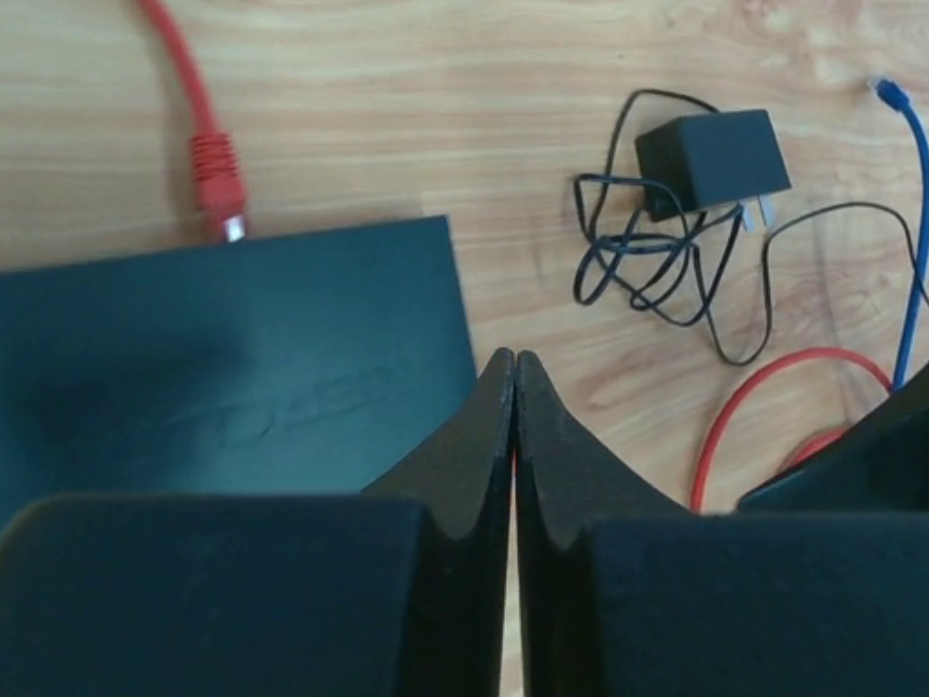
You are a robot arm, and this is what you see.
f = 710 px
1. For this image, determine the depth of the small black adapter. [cm]
Approximately 32.9 cm
2. how wide would u say the small black adapter is
[cm]
Approximately 4.3 cm
